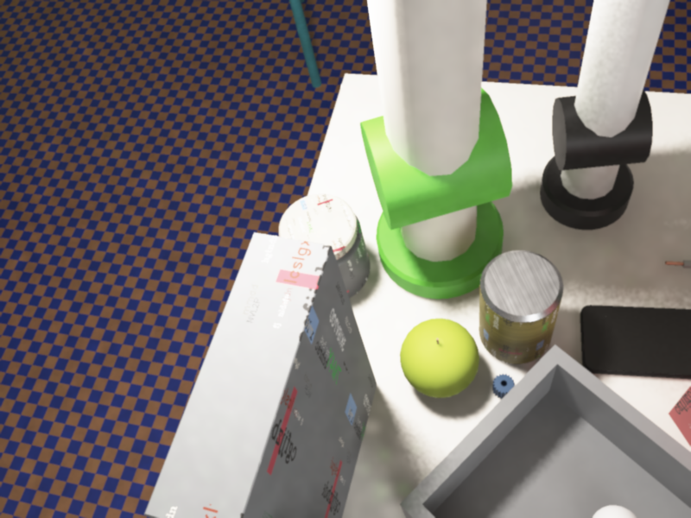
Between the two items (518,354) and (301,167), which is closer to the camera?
(518,354)

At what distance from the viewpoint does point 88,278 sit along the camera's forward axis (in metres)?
1.799

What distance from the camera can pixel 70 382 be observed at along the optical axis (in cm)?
165.3

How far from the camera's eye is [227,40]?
2178 mm

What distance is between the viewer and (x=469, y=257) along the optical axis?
0.735 meters

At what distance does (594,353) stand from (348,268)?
0.856 feet

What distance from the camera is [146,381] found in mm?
1625

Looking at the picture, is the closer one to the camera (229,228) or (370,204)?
(370,204)

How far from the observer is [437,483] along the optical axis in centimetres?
58.6

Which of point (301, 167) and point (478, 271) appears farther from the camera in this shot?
point (301, 167)

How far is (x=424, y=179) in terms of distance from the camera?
605mm

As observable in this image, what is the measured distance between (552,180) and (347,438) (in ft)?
1.201

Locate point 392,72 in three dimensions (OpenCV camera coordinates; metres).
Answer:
(0.034, -0.135, 0.504)

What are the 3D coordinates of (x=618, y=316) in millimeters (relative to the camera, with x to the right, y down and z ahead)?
(278, 59, 705)

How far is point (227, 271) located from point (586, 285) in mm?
1149

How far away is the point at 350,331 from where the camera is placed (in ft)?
1.867

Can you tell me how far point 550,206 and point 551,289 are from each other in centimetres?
17.6
